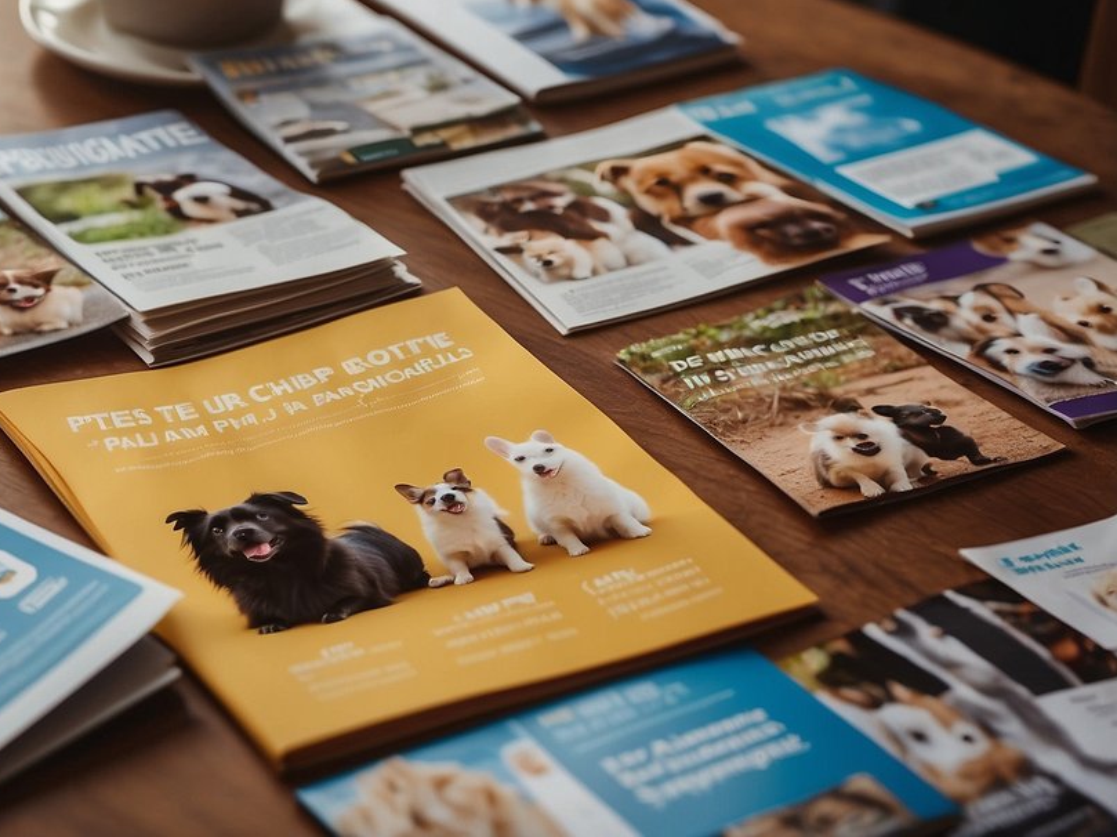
What distance is the blue brochure seen at (885, 149) from the camera at? Answer: 81 cm.
